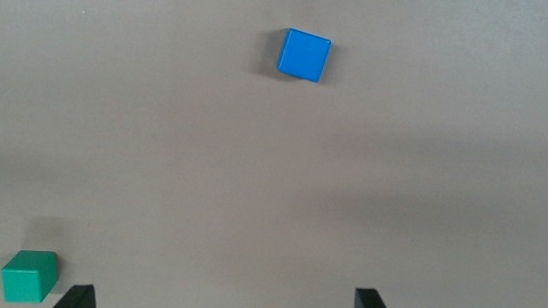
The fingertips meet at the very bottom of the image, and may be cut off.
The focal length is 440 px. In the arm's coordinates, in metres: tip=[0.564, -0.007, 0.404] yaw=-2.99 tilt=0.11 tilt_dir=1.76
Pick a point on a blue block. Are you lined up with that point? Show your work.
Blue block: pixel (305, 51)
Going straight down, the gripper lands at: (245, 115)
Error right in the picture ~ 0.070 m
Error up in the picture ~ 0.079 m
Picture right, in the arm's axes = (cos(yaw), sin(yaw)) = (cos(-2.99), sin(-2.99)) = (-0.989, -0.151)
Picture up, in the arm's axes = (-sin(yaw), cos(yaw)) = (0.151, -0.989)
Move = error right * picture right + error up * picture up = 0.070 * (-0.989, -0.151) + 0.079 * (0.151, -0.989) = (-0.057, -0.089) m
New position = tip + move = (0.564, -0.007) + (-0.057, -0.089) = (0.507, -0.096) m
Length of the move = sqrt((-0.057)**2 + (-0.089)**2) = 0.106 m
Lined up (within 0.02 m)? 0.106 >= 0.02, so no
